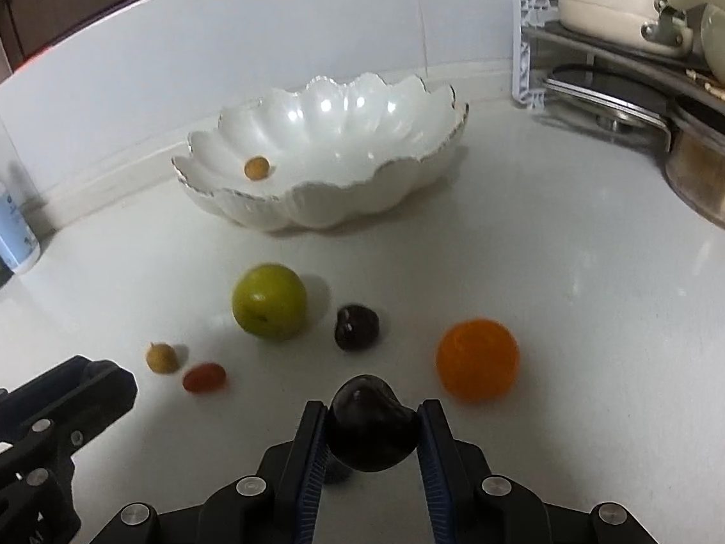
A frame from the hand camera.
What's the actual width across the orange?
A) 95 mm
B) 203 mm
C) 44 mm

C) 44 mm

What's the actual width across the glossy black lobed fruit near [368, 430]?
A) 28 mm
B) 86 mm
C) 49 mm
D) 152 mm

A) 28 mm

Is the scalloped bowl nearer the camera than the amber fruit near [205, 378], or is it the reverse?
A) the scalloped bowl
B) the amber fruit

B) the amber fruit

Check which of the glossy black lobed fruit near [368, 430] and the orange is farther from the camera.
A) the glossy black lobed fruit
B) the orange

B) the orange

